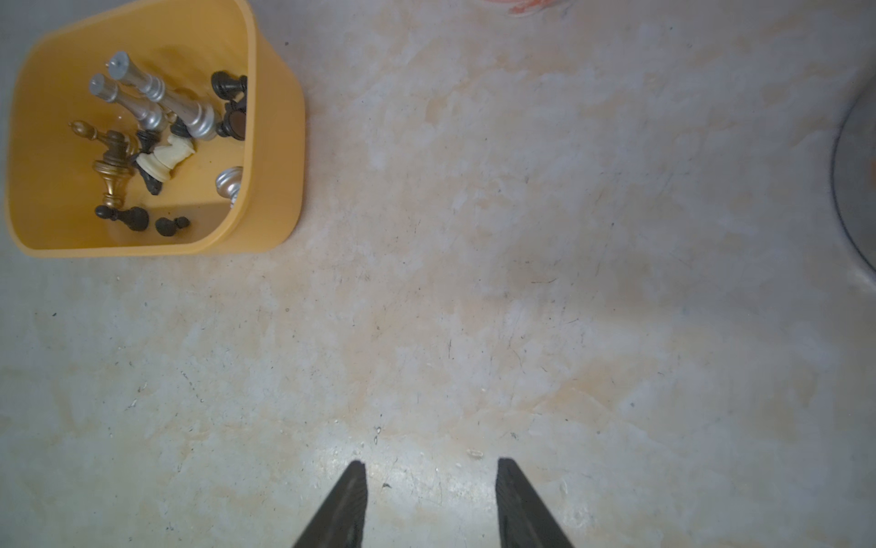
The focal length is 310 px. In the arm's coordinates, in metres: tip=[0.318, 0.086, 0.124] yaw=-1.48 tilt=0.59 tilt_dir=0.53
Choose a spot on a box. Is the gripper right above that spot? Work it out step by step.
Box: pixel (277, 156)
Where the gripper would land: (482, 380)
Error right in the image ≈ -0.131 m
Error up in the image ≈ 0.138 m
Image right, in the arm's axes = (cos(yaw), sin(yaw)) = (cos(-1.48), sin(-1.48)) = (0.091, -0.996)
Image up, in the arm's axes = (-sin(yaw), cos(yaw)) = (0.996, 0.091)
Move = error right * image right + error up * image up = -0.131 * (0.091, -0.996) + 0.138 * (0.996, 0.091) = (0.126, 0.143) m
Target = tip + move = (0.318, 0.086) + (0.126, 0.143) = (0.444, 0.229) m
Distance to move = sqrt(0.126^2 + 0.143^2) = 0.191 m
Lined up (within 0.02 m)? 0.191 >= 0.02, so no
